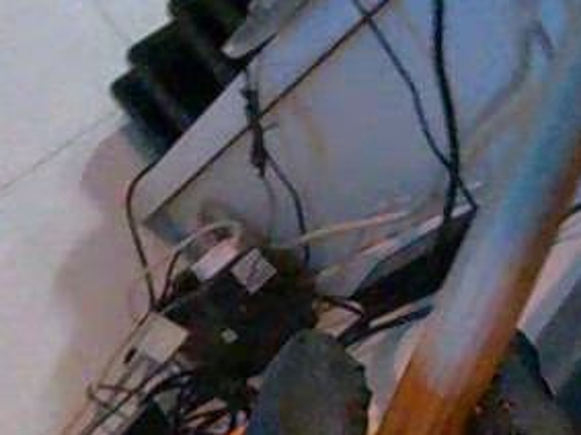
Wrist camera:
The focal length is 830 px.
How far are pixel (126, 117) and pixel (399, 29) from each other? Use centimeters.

55.6 centimeters

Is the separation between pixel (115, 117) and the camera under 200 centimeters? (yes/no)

Yes

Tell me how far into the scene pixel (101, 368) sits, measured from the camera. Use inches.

37.5 inches

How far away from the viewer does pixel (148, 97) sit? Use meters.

0.959 meters

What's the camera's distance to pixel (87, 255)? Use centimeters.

98.5 centimeters

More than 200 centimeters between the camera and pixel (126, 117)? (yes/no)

No

